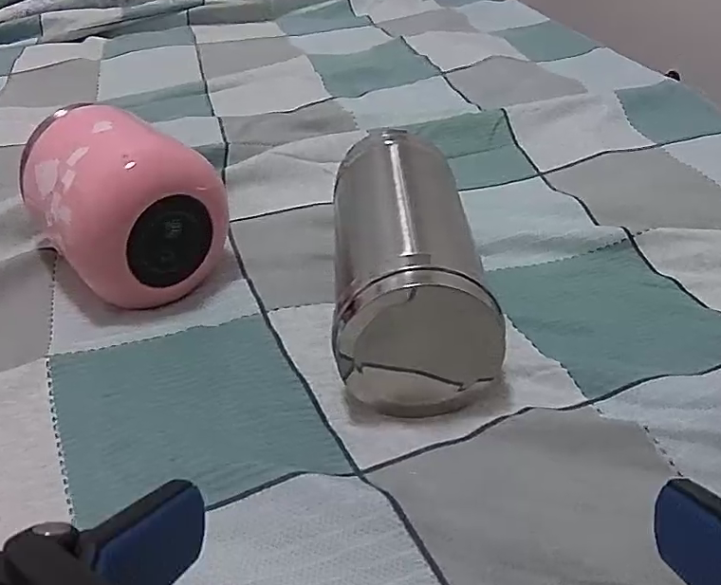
The image puts the point at (302, 184) at a depth of 431 millimeters.
The point at (322, 411) is at a depth of 270 millimeters.
In this image, the point at (117, 383) is behind the point at (546, 574) by roughly 79 millimeters.
The depth at the point at (174, 278) is 324 millimeters.
The distance between the lens and the point at (115, 347) is 301 millimeters.
Measured from the camera, the point at (462, 348) is 256 millimeters away.
